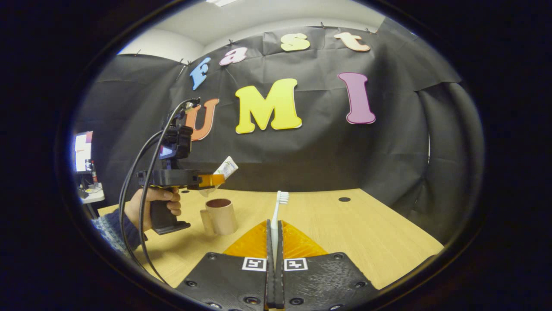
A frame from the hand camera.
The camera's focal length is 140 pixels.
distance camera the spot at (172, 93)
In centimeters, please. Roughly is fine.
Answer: Roughly 88 centimeters.
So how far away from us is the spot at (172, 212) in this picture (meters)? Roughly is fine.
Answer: Roughly 0.18 meters.
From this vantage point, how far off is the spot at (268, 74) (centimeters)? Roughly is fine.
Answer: Roughly 67 centimeters.
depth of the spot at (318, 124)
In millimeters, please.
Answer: Roughly 602 millimeters.
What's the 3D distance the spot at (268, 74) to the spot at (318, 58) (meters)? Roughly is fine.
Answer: Roughly 0.33 meters.
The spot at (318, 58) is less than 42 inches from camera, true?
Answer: Yes.
